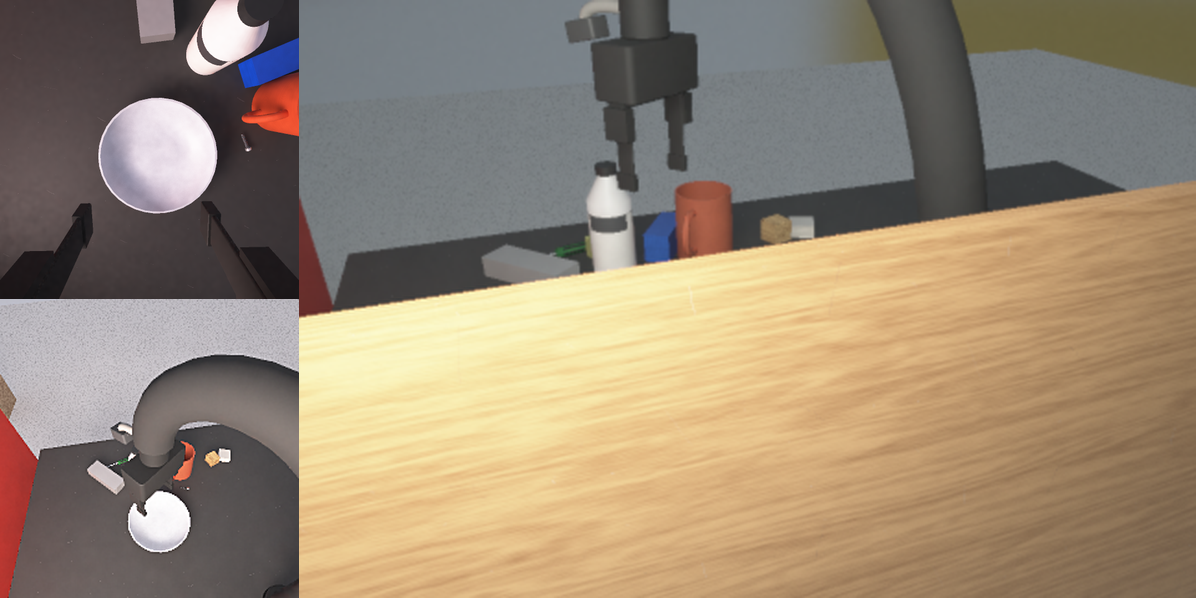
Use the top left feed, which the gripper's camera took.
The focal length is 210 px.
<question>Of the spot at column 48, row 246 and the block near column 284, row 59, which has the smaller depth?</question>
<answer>the block near column 284, row 59</answer>
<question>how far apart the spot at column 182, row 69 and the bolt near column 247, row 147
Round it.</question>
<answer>around 16 cm</answer>
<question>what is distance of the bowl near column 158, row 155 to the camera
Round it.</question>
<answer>around 34 cm</answer>
